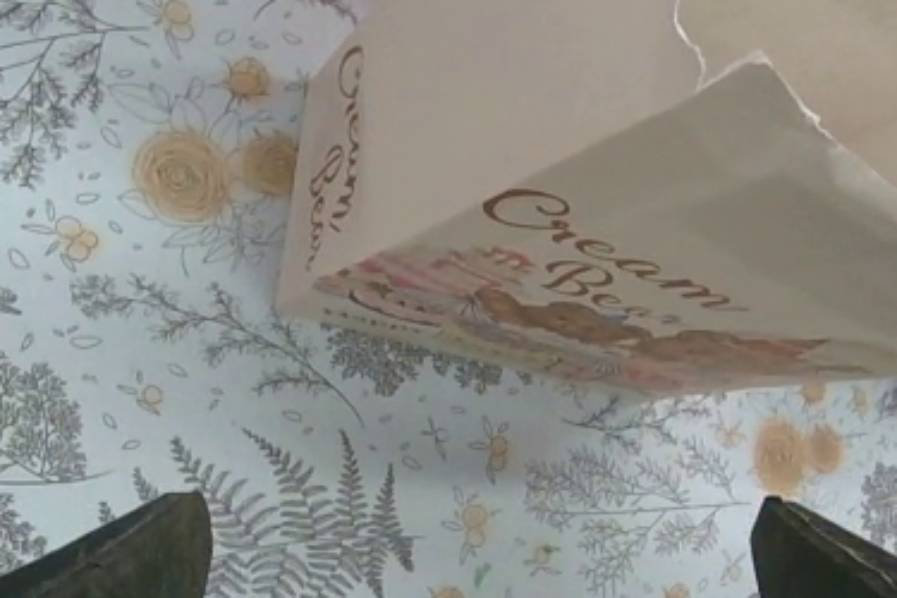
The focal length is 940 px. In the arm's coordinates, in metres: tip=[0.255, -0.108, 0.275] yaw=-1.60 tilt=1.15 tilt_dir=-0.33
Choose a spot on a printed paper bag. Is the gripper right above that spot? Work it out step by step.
Printed paper bag: pixel (635, 144)
Going straight down, the gripper lands at: (121, 552)
Gap right in the picture ~ 0.053 m
Gap up in the picture ~ 0.087 m
Picture right, in the arm's axes = (cos(yaw), sin(yaw)) = (cos(-1.60), sin(-1.60)) = (-0.029, -1.000)
Picture up, in the arm's axes = (-sin(yaw), cos(yaw)) = (1.000, -0.029)
Move = gap right * picture right + gap up * picture up = 0.053 * (-0.029, -1.000) + 0.087 * (1.000, -0.029) = (0.085, -0.056) m
Goal = tip + move = (0.255, -0.108) + (0.085, -0.056) = (0.340, -0.164) m
Distance to move = sqrt(0.085**2 + (-0.056)**2) = 0.102 m
Lined up (within 0.02 m)? 0.102 >= 0.02, so no
